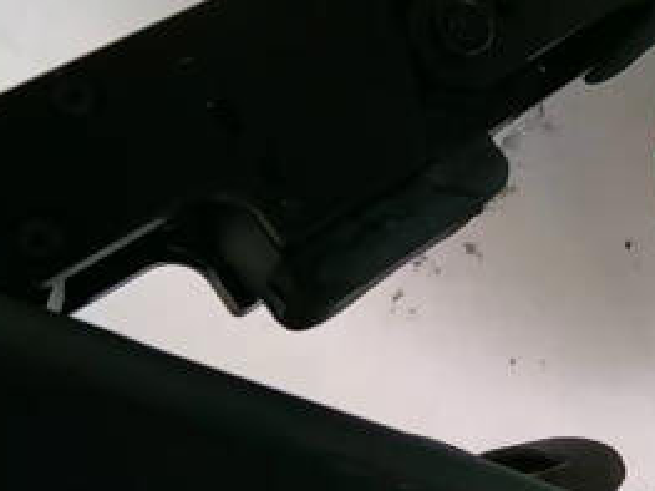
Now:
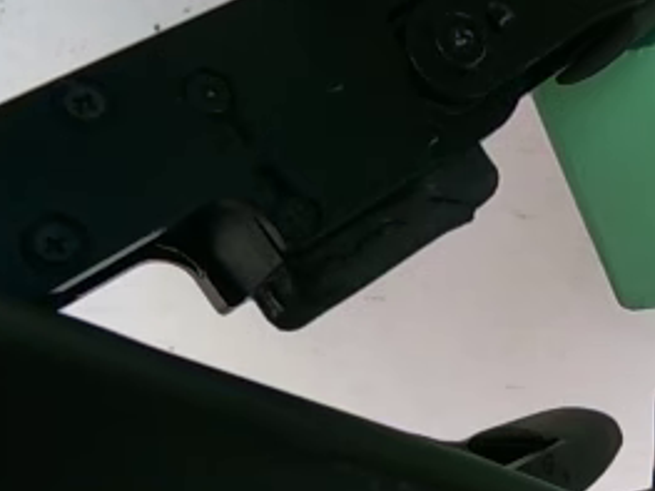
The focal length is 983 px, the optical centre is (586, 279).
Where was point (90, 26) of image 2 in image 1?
[472, 333]
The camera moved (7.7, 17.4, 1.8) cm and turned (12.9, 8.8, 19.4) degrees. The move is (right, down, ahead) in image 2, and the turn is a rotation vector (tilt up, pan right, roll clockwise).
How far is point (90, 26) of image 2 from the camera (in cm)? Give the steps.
Match in image 1: (472, 333)
Lens distortion: small
Corrected for the turn = (472, 333) rotated by (-12.9, -8.8, -19.4) degrees = (374, 628)
Shift in y = 628 − 26 = 602 px
Pixels from centre = 628 − 279 = 349 px
Depth = (focal length × move down − pixels from centre × move ahead) / shift = (983 × 17.4 − 349 × 1.8) / 602 = (17104.2 − 628.2) / 602 = 16476 / 602 = 27.4 cm
